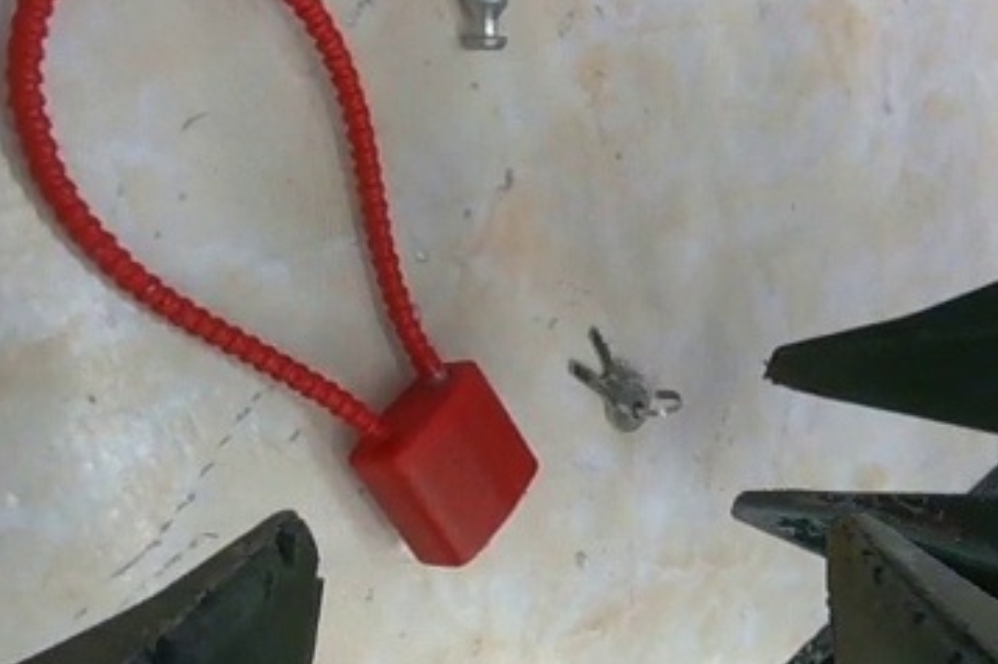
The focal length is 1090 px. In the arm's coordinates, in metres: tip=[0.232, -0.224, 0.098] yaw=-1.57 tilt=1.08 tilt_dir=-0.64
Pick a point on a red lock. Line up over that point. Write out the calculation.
Red lock: pixel (447, 470)
Spot straight below the gripper: (239, 479)
Offset right in the image: about 0.037 m
Offset up in the image: about 0.000 m
Image right, in the arm's axes = (cos(yaw), sin(yaw)) = (cos(-1.57), sin(-1.57)) = (0.001, -1.000)
Image up, in the arm's axes = (-sin(yaw), cos(yaw)) = (1.000, 0.001)
Move = offset right * image right + offset up * image up = 0.037 * (0.001, -1.000) + 0.000 * (1.000, 0.001) = (0.000, -0.037) m
Target = tip + move = (0.232, -0.224) + (0.000, -0.037) = (0.232, -0.261) m
Length of the move = sqrt(0.000^2 + (-0.037)^2) = 0.037 m
Lined up already (within 0.02 m)? 0.037 >= 0.02, so no
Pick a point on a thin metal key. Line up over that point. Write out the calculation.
Thin metal key: pixel (631, 400)
Spot straight below the gripper: (239, 479)
Offset right in the image: about 0.120 m
Offset up in the image: about 0.008 m
Image right, in the arm's axes = (cos(yaw), sin(yaw)) = (cos(-1.57), sin(-1.57)) = (0.001, -1.000)
Image up, in the arm's axes = (-sin(yaw), cos(yaw)) = (1.000, 0.001)
Move = offset right * image right + offset up * image up = 0.120 * (0.001, -1.000) + 0.008 * (1.000, 0.001) = (0.008, -0.120) m
Target = tip + move = (0.232, -0.224) + (0.008, -0.120) = (0.240, -0.344) m
Length of the move = sqrt(0.008^2 + (-0.120)^2) = 0.120 m
Lined up already (within 0.02 m)? 0.120 >= 0.02, so no
